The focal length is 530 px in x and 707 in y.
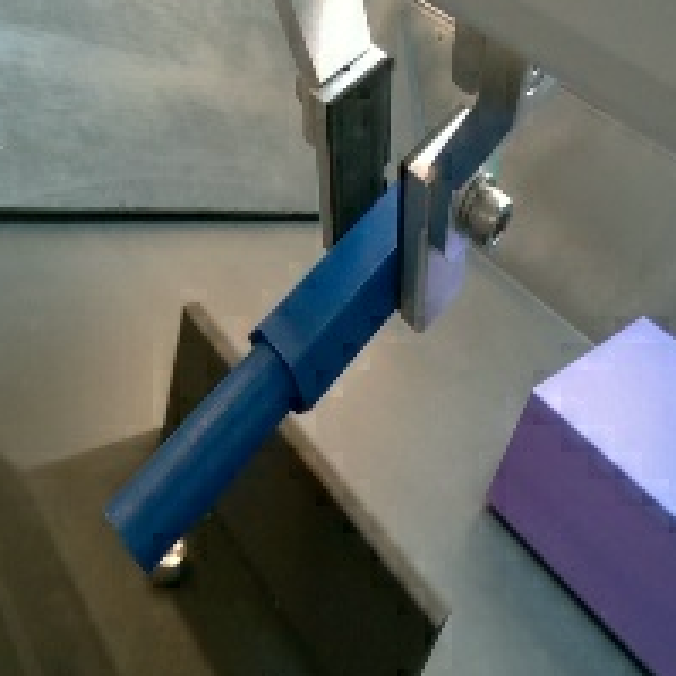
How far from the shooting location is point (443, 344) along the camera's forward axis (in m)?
0.37

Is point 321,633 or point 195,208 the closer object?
point 321,633

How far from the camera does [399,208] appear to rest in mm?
126

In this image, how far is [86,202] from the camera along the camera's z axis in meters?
0.31

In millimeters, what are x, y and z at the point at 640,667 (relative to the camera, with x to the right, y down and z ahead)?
(130, 107, 216)

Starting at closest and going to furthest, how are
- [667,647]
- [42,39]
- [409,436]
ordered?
1. [667,647]
2. [409,436]
3. [42,39]

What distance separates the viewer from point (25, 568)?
134 millimetres

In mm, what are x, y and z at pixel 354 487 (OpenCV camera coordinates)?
(8, 50, 235)

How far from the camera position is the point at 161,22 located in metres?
0.37

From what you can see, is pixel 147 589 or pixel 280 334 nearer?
pixel 280 334

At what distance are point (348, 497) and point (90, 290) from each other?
0.18 m

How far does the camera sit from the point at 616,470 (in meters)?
0.21

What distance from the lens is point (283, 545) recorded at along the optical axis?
0.543 feet

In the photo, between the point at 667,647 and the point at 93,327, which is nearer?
the point at 667,647

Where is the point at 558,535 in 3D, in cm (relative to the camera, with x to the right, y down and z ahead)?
(10.0, 6.7, 23.3)

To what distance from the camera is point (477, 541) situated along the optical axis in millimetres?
238

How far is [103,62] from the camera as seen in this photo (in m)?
0.34

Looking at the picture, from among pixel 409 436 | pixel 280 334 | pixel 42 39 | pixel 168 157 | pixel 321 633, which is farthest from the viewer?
pixel 168 157

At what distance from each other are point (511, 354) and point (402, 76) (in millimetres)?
298

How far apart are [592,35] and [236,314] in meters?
0.26

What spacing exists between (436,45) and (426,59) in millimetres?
15

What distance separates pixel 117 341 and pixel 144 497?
14.7 centimetres

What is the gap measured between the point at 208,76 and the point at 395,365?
8.31 inches
